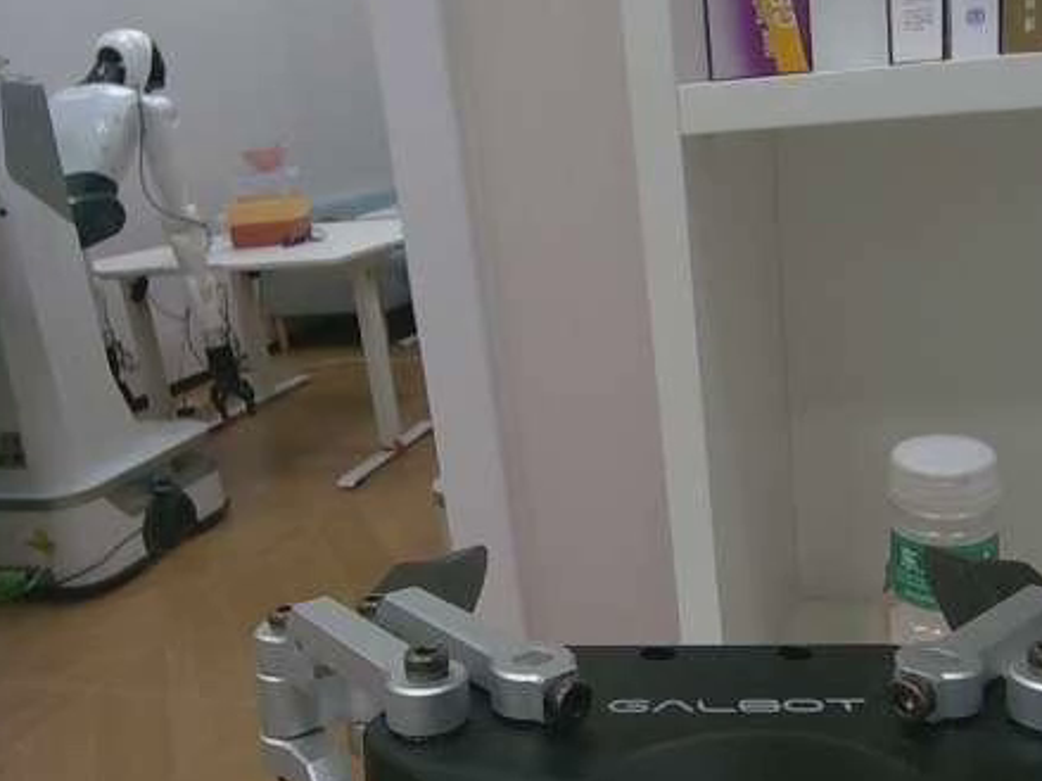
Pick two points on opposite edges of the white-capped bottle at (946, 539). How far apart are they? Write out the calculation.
Physical span ≈ 4.0 cm
Edges: (892, 538), (998, 540)
Span in pixels = √((998 - 892)² + (540 - 538)²) = 106 px
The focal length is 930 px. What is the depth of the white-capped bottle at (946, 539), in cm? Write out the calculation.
Distance = focal length × physical span / span in pixels = 930 × 4.0 / 106 = 35.1 cm
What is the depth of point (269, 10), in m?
4.435
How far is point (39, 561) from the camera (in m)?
2.247
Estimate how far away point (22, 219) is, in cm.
212.8
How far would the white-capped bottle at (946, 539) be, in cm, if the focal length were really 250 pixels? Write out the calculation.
Distance = focal length × physical span / span in pixels = 250 × 4.0 / 106 = 9.4 cm
